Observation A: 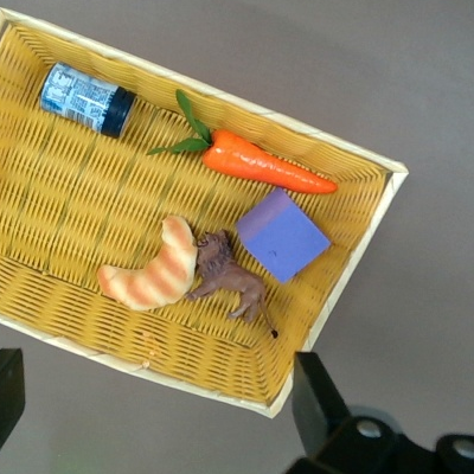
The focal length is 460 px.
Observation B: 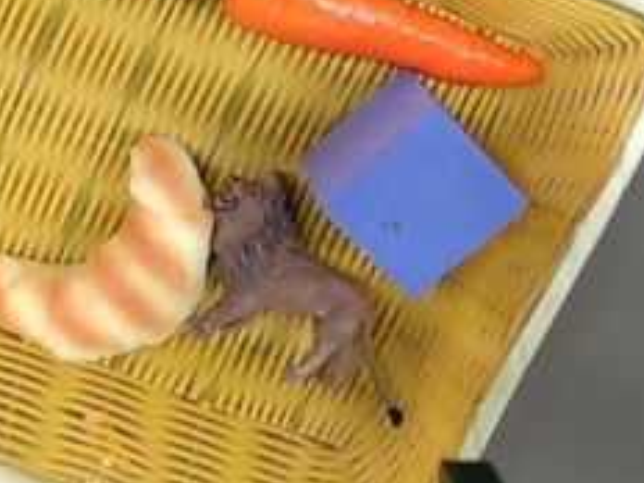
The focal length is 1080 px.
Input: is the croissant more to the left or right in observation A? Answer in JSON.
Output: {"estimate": "left"}
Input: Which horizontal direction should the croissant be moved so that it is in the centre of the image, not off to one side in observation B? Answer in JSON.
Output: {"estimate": "right"}
